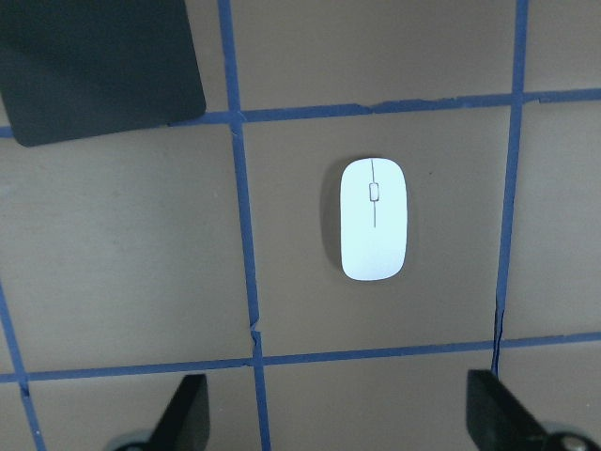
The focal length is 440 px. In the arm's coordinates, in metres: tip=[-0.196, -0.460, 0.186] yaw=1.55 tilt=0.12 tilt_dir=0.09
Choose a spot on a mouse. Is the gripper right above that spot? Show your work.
Mouse: at (372, 183)
Going straight down, the gripper lands at: (312, 232)
Gap right in the image ≈ 0.049 m
Gap up in the image ≈ 0.043 m
Image right, in the arm's axes = (cos(yaw), sin(yaw)) = (cos(1.55), sin(1.55)) = (0.021, 1.000)
Image up, in the arm's axes = (-sin(yaw), cos(yaw)) = (-1.000, 0.021)
Move = gap right · image right + gap up · image up = 0.049 · (0.021, 1.000) + 0.043 · (-1.000, 0.021) = (-0.042, 0.050) m
Target = tip + move = (-0.196, -0.460) + (-0.042, 0.050) = (-0.238, -0.410) m
Distance to move = √((-0.042)² + 0.050²) = 0.065 m
Lined up (within 0.02 m)? 0.065 ≥ 0.02, so no
